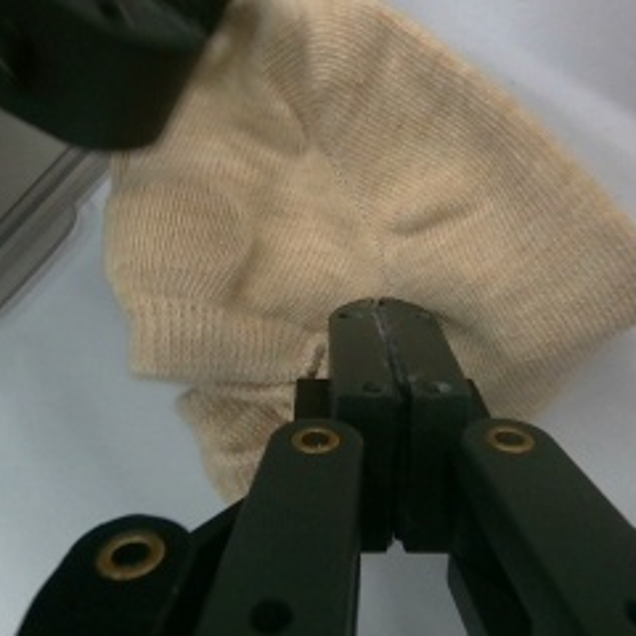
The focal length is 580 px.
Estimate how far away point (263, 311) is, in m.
0.095
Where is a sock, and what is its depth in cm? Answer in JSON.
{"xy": [353, 200], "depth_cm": 9.6}
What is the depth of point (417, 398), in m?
0.069
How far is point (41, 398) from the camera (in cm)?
14.0
